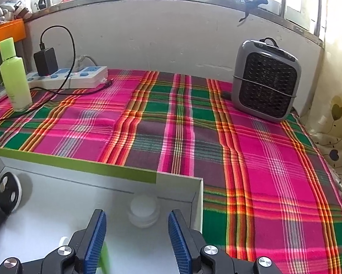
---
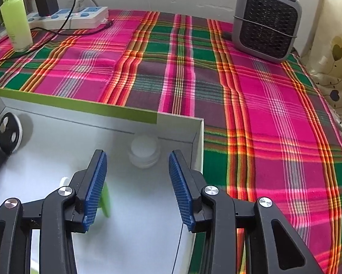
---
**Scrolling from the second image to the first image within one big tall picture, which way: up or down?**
Up.

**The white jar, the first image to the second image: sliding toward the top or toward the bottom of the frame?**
Toward the top.

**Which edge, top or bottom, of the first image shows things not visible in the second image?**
Top.

